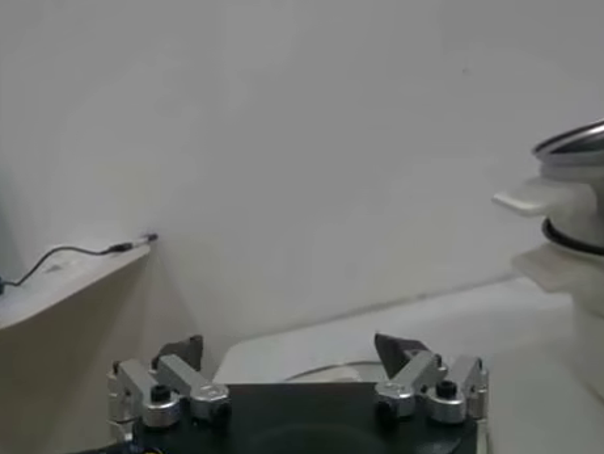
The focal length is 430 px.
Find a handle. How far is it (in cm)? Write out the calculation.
Pixel: (544, 196)
Endpoints: (494, 196), (595, 196)
Apparent span = 595 − 494 = 101 px
Physical span ≈ 7.7 cm
Depth = focal length × physical span ÷ apparent span = 430 × 7.7 ÷ 101 = 32.8 cm
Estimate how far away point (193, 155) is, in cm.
70.0
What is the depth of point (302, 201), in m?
0.69
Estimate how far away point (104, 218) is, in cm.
74.7
